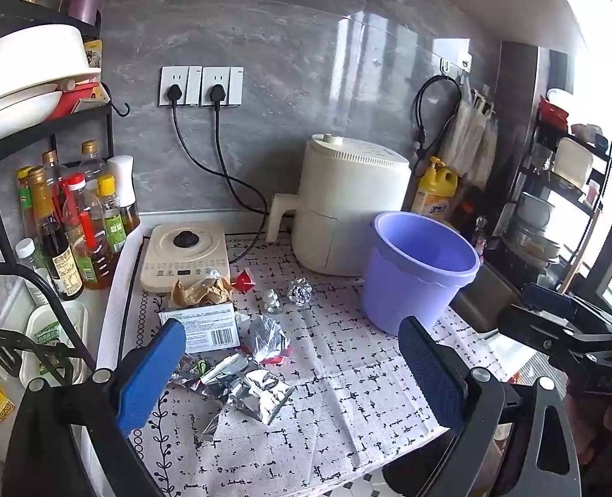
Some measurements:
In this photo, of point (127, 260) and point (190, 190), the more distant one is point (190, 190).
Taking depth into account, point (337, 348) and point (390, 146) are 54.9 cm apart.
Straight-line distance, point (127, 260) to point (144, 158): 22.7 cm.
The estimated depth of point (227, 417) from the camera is 27.6 cm.
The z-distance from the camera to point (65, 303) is 32.2 cm.
